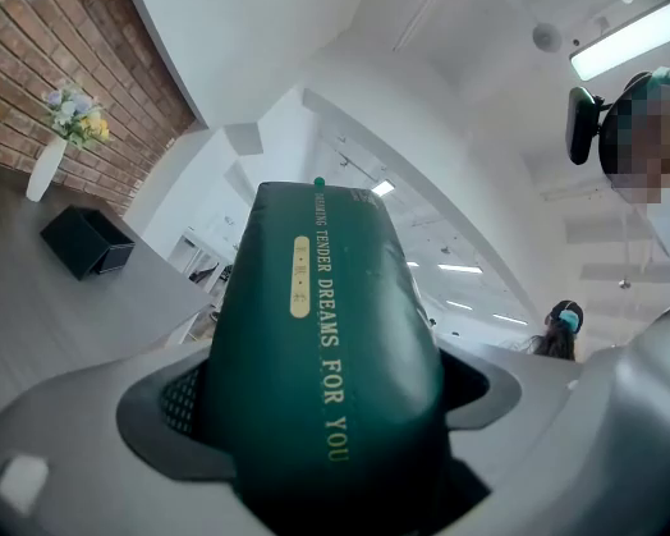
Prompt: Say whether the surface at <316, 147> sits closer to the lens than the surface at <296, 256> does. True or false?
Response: False.

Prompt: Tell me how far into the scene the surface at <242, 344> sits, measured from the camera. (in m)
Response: 0.07

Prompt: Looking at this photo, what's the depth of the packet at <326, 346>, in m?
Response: 0.07

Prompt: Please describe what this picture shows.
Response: The picture shows a glossy dark green package with gold lettering between the dark jaws of a gripper, in a bright white room with a brick wall, a white vase of flowers, a black box, and people wearing headgear on the right.

